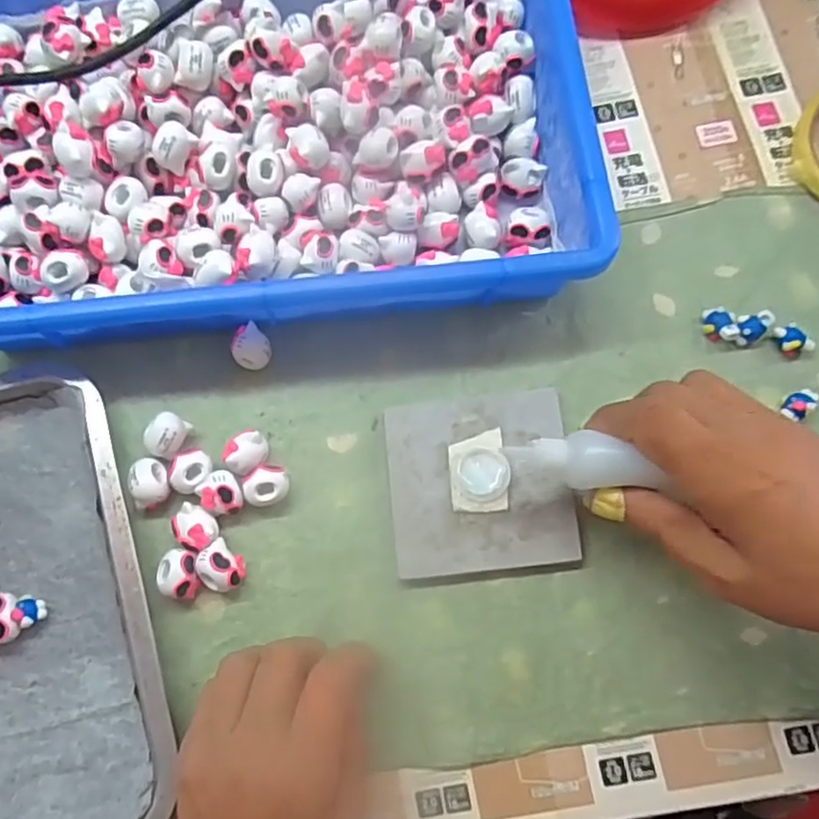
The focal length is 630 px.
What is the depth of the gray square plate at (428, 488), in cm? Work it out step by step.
Edges: (392, 520), (575, 499)
Actual size ≈ 10.3 cm
Size in pixels = √((575 - 392)² + (520 - 499)²) = 184 px
Distance from the camera = focal length × actual size / size in pixels = 630 × 10.3 / 184 = 35.3 cm
